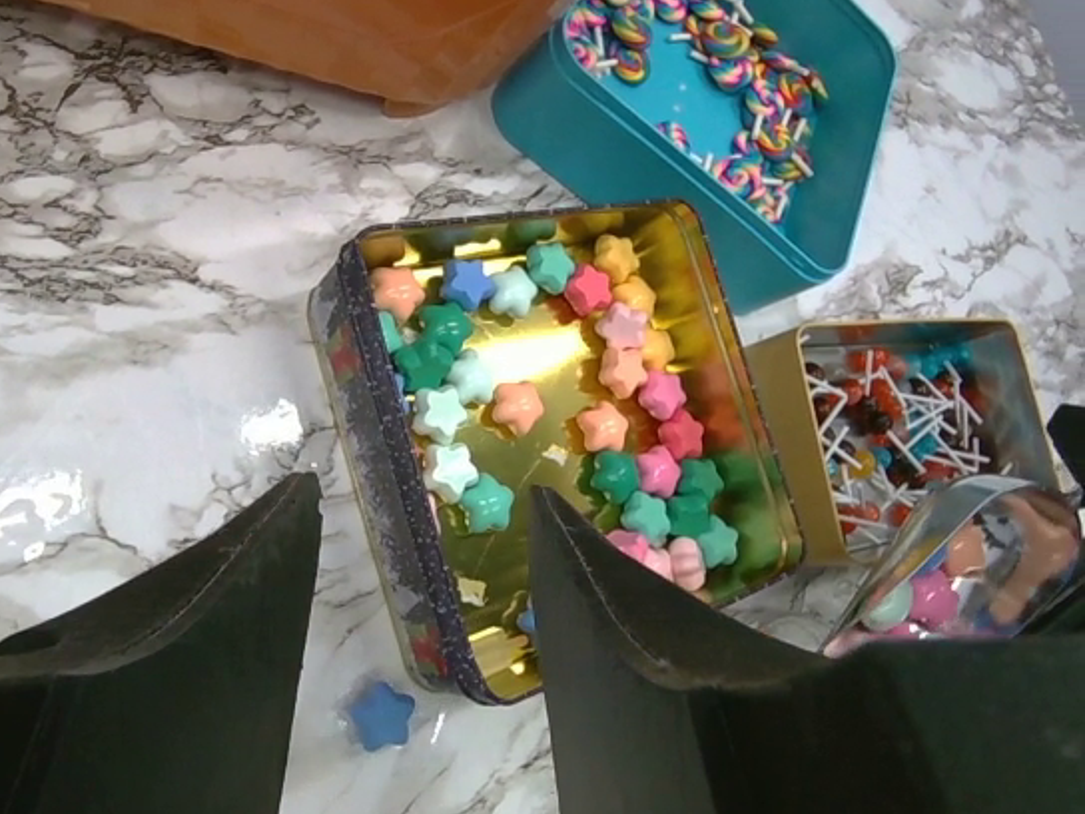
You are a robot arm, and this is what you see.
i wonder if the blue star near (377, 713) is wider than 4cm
No

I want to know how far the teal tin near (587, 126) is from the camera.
About 35.0cm

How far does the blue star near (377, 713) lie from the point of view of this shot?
About 28.0cm

